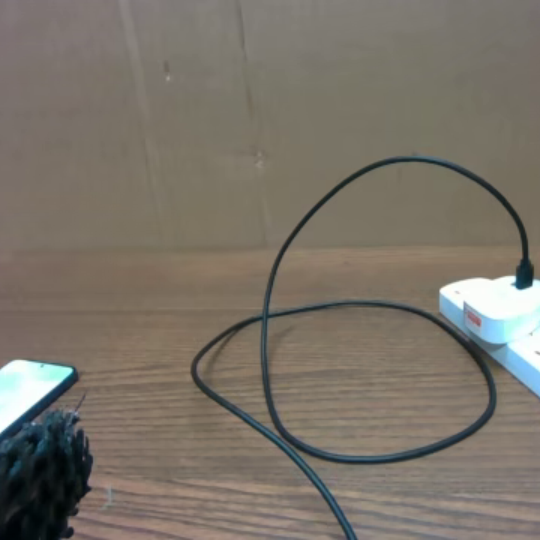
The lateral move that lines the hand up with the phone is 0.267 m to the left.
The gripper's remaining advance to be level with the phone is 0.233 m.
